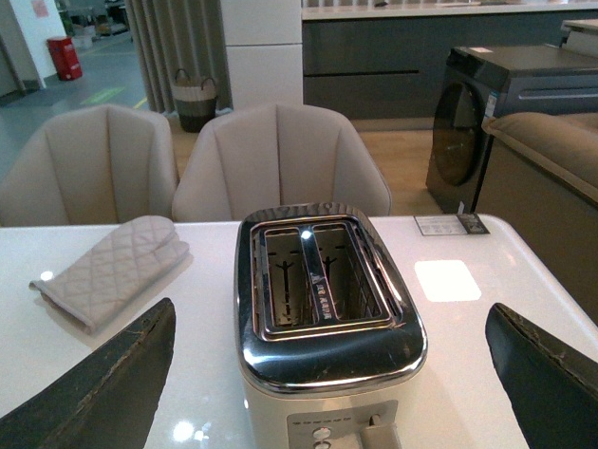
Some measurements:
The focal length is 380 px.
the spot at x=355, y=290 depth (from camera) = 407 millimetres
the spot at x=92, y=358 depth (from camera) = 75 millimetres
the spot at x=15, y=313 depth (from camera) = 573 millimetres
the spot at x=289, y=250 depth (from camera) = 435 millimetres
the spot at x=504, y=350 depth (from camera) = 92 millimetres
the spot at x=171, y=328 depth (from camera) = 97 millimetres
